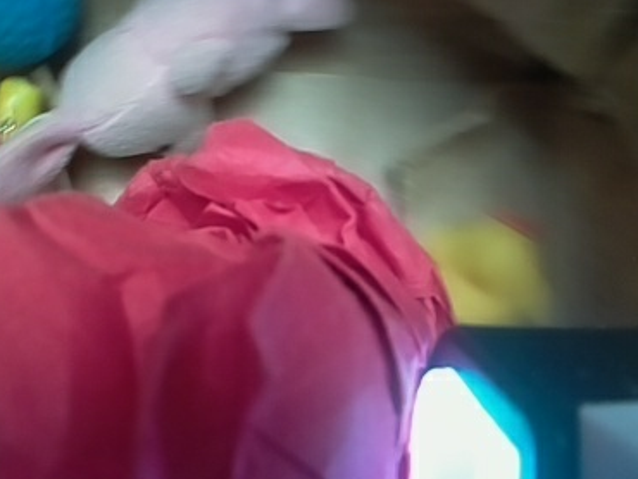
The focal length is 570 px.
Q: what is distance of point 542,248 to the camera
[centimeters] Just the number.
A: 17.8
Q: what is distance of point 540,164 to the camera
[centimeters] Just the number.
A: 17.9
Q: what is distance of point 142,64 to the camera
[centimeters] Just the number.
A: 14.0
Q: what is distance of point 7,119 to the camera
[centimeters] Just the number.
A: 14.1
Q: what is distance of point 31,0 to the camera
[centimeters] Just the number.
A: 12.6
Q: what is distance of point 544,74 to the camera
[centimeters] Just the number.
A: 17.9
